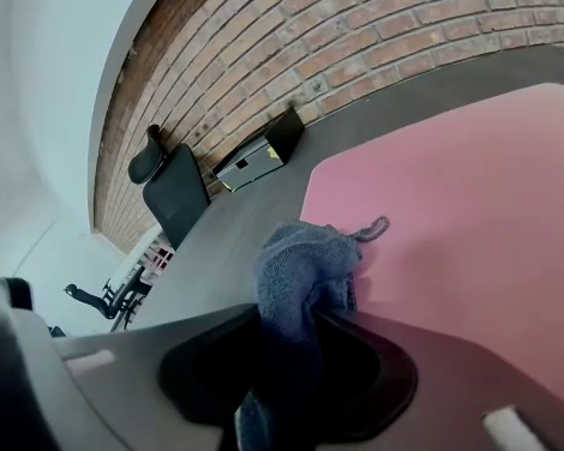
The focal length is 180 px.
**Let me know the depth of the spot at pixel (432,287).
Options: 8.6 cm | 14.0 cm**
8.6 cm

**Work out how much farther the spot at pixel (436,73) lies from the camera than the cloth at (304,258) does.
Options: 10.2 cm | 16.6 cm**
16.6 cm

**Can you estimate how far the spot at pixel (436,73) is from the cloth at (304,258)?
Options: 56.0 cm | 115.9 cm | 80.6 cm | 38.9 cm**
56.0 cm

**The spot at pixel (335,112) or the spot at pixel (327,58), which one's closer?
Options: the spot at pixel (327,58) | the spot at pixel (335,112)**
the spot at pixel (327,58)

